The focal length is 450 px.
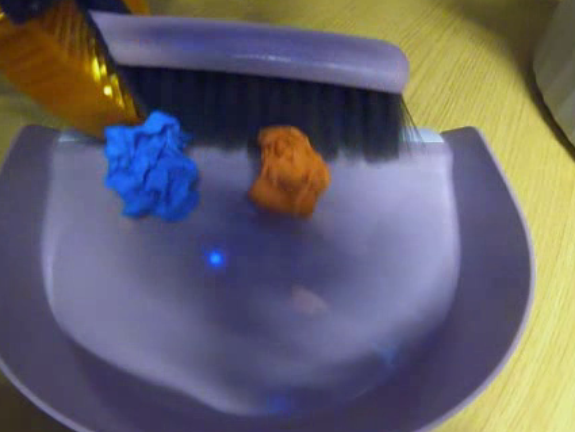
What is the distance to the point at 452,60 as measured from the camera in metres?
0.259

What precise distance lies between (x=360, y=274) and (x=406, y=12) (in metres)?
0.234

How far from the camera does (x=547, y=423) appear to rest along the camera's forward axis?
0.152 m

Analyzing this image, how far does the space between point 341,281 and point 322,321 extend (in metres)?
0.021

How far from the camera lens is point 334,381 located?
6.12 inches

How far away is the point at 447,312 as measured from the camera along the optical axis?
0.555 ft

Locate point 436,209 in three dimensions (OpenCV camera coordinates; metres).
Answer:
(0.068, -0.004, 0.189)

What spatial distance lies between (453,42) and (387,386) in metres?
0.257

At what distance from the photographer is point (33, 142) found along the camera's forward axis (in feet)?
0.573

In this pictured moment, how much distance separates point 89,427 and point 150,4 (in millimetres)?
295

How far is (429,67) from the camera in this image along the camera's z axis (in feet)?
0.826

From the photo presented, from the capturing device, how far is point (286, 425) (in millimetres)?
142

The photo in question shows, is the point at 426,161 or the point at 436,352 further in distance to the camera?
the point at 426,161

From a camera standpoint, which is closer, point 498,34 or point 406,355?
point 406,355

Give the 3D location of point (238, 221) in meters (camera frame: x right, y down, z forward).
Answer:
(-0.021, 0.002, 0.183)

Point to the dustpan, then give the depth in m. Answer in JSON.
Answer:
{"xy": [248, 287], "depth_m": 0.171}

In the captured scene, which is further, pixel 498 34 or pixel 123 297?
pixel 498 34

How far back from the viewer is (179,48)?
153 millimetres
